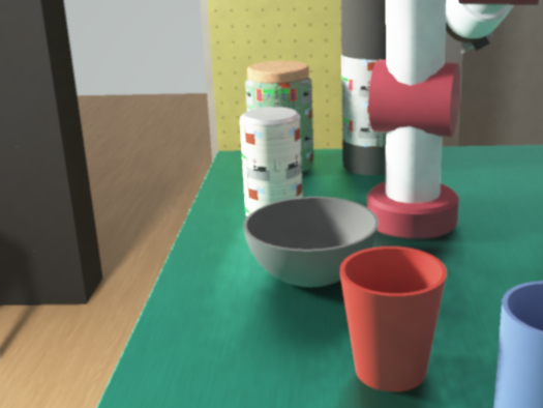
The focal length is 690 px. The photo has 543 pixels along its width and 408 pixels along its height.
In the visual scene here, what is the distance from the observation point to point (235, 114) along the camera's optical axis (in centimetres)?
204.3

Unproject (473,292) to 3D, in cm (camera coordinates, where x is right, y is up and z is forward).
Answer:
(18.3, -8.0, 62.2)

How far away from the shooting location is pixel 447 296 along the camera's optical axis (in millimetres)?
618

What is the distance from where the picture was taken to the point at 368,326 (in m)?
0.478

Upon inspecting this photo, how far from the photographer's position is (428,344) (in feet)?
1.608

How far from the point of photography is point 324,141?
205.5cm

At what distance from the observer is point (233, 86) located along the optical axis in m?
2.012

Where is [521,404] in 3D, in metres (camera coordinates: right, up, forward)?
(0.156, -0.125, 0.429)

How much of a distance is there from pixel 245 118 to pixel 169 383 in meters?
0.326

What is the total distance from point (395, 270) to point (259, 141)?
10.72 inches

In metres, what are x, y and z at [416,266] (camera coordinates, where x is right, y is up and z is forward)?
(0.109, -0.047, 0.518)

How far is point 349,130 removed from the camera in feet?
3.024

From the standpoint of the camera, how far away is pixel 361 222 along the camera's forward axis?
68.2 cm

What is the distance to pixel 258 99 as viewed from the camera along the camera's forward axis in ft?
2.945
